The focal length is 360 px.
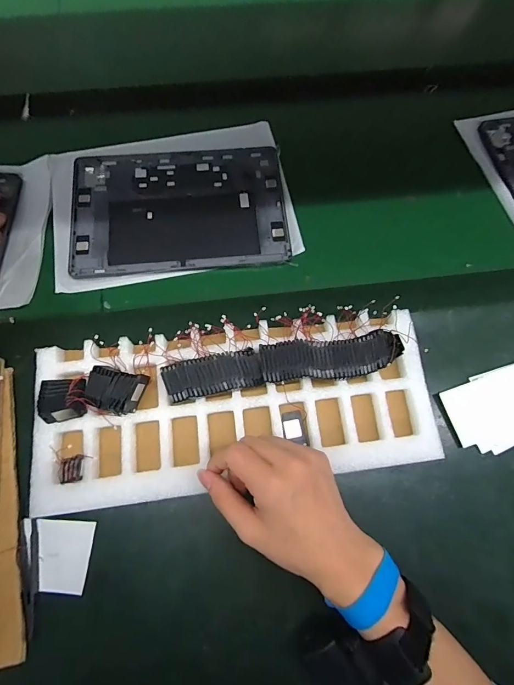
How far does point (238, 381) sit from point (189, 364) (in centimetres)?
4.8

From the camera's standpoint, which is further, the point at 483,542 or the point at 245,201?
the point at 245,201

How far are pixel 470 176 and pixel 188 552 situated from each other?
0.547 metres

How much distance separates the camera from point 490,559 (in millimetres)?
331

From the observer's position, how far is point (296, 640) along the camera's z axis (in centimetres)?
30.0

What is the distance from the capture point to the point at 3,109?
509 mm

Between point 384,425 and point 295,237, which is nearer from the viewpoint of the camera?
point 384,425

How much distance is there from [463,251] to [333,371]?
0.810ft

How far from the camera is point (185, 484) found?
324mm

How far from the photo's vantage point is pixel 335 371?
0.339 m

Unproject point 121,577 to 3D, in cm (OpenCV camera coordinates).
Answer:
(-12.2, 21.1, 32.7)

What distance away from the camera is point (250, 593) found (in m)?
0.319

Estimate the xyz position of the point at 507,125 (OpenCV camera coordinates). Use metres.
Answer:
(0.339, -0.293, 0.491)

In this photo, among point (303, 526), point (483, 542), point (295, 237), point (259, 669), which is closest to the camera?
point (303, 526)

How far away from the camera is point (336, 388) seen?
352 millimetres

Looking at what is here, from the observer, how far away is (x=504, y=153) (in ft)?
1.574

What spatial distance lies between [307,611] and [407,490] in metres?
0.141

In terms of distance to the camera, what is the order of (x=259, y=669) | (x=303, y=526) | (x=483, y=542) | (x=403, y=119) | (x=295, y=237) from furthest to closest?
(x=403, y=119)
(x=295, y=237)
(x=483, y=542)
(x=259, y=669)
(x=303, y=526)

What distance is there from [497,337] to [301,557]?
12.23 inches

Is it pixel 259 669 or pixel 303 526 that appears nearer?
pixel 303 526

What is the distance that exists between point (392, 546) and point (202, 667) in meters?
0.193

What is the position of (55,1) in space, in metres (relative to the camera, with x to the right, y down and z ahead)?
(-0.322, -0.546, 0.580)

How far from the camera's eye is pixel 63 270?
16.14 inches
